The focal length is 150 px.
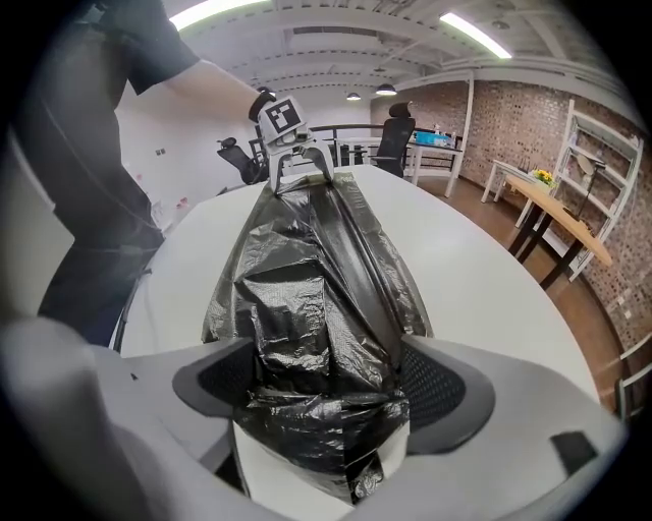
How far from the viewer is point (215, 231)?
0.253 m

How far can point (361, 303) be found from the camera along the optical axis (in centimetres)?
10.5

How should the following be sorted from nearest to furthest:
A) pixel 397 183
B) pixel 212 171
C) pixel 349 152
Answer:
pixel 397 183, pixel 349 152, pixel 212 171

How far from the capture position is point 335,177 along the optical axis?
341 mm

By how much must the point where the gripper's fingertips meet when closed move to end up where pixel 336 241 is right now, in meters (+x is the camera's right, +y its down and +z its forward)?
(0.015, -0.072, 0.031)

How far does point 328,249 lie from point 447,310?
12.1 cm

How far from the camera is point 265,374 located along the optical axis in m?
0.075

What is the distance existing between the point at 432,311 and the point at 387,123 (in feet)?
6.786

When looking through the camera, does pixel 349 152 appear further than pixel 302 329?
Yes

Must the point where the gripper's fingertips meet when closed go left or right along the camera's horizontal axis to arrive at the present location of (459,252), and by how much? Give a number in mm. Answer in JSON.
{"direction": "right", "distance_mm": 176}

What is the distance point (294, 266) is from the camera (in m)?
0.123

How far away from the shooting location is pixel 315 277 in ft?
0.380

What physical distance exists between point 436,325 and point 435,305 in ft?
0.064

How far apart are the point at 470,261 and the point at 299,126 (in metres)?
0.347

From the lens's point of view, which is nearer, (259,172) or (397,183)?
(397,183)

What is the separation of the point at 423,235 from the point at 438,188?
3057 mm

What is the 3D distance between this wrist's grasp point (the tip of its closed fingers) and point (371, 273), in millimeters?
61

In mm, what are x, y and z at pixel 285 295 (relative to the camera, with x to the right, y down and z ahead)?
(-31, 25, 109)

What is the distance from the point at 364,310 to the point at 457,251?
162 mm

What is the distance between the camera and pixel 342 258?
0.414 feet

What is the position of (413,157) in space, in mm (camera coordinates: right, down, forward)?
(1689, -2084, 2464)

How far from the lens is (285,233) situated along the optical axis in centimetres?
14.8

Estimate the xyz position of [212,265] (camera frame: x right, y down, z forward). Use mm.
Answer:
(-160, 4, 184)

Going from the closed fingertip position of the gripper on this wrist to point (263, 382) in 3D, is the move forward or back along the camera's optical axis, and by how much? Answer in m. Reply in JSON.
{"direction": "back", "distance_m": 0.033}

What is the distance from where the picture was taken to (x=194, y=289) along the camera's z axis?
156mm

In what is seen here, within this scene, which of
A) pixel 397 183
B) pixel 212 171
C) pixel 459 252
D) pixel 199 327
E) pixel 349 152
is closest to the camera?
pixel 199 327

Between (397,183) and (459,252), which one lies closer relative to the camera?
(459,252)
